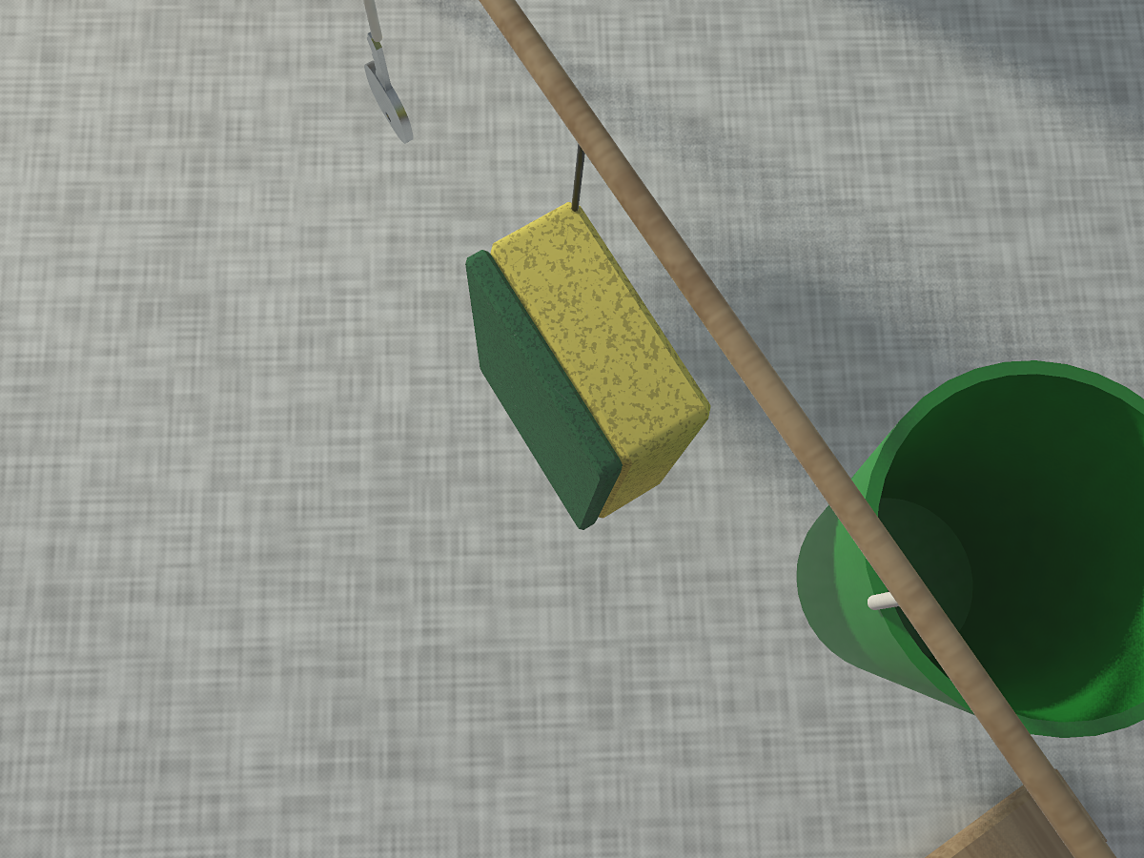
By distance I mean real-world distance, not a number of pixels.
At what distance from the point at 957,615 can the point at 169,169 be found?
0.348 m

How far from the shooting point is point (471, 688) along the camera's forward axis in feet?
1.324

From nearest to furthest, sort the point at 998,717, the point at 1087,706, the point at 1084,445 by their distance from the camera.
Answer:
the point at 998,717 → the point at 1087,706 → the point at 1084,445

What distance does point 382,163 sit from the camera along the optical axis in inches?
17.64

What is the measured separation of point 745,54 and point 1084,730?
13.36 inches

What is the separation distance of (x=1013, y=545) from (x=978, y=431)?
49 mm

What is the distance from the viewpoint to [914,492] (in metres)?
0.311

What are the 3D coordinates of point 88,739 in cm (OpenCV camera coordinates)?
(-17.8, 11.4, 39.3)

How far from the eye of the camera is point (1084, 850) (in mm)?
185

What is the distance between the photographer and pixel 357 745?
1.303 ft

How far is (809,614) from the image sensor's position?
0.304m

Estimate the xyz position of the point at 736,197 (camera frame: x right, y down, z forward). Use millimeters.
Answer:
(69, -97, 452)

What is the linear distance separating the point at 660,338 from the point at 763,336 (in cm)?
20.3

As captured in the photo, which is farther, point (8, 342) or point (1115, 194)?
point (1115, 194)

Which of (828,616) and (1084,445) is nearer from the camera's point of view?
(1084,445)

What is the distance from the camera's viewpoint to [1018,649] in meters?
0.275

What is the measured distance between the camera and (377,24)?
13.20 inches
